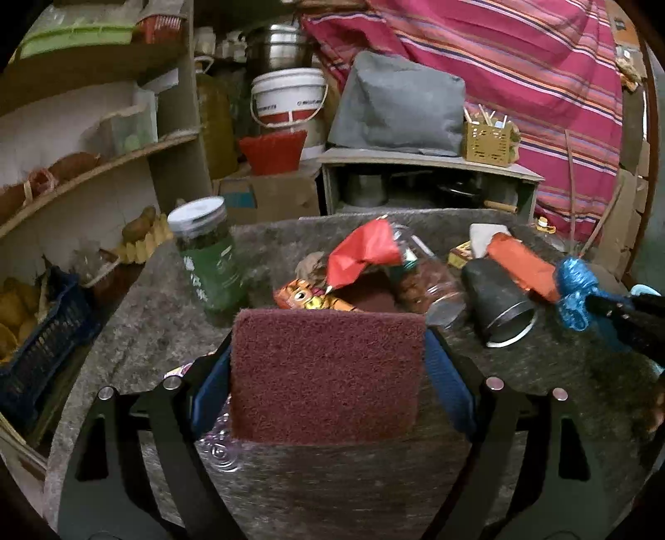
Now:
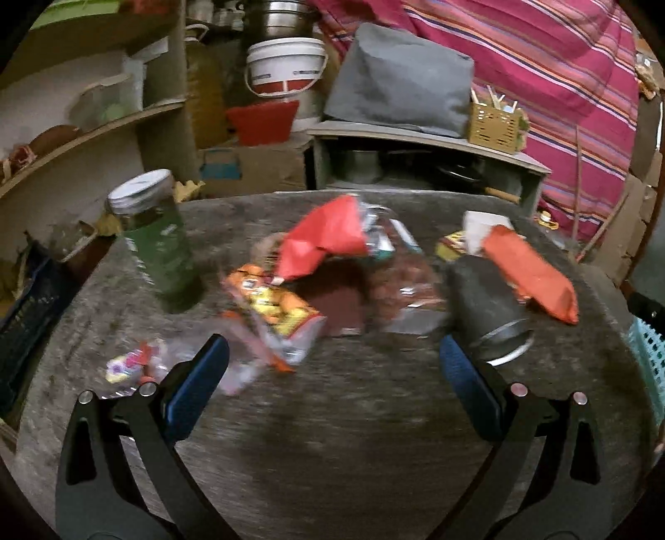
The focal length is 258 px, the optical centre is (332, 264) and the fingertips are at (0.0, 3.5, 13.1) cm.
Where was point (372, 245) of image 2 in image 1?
[403, 256]
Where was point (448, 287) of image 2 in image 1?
[463, 285]
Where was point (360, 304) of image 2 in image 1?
[394, 304]
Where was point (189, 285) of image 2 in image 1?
[240, 301]
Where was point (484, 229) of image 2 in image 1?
[488, 237]
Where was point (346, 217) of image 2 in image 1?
[382, 234]
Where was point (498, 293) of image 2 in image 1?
[504, 284]
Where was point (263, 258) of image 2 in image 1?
[308, 274]
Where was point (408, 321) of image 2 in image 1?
[435, 314]
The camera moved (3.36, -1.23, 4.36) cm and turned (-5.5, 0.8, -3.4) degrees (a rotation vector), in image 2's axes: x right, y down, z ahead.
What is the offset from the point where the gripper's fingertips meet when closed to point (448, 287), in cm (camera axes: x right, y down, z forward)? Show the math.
Same point in image 1: (463, 285)
Lens distortion: small
With the camera's turn undone = (463, 285) rotated by (5.5, -0.8, 3.4) degrees = (457, 268)
Parallax in y = 268 - 287 = -19 px
Pixels from centre = 268 - 264 = 4 px
Depth = (focal length × move down - pixels from centre × move ahead) / parallax = (258 × (-1.23) - 4 × 4.36) / (-19) = (-317.34 - 17.44) / (-19) = -334.78 / (-19) = 17.6 cm
Right of the camera ≈ 8.6 cm
Down from the camera ≈ 1.7 cm
From the fingertips = (right, down, depth) - fingertips = (8.6, 1.7, 17.6) - (0.0, 3.5, 13.1) = (8.6, -1.8, 4.5) cm
Is that point where the fingertips would close? no
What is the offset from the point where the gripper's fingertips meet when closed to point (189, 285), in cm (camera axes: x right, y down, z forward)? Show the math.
Same point in image 1: (240, 301)
Lens distortion: too large to triangulate
Depth ≈ 21.6 cm
Right of the camera ≈ -13.5 cm
Down from the camera ≈ 2.0 cm
From the fingertips = (right, down, depth) - fingertips = (-13.5, 2.0, 21.6) - (0.0, 3.5, 13.1) = (-13.5, -1.5, 8.5) cm
Is that point where the fingertips would close? no
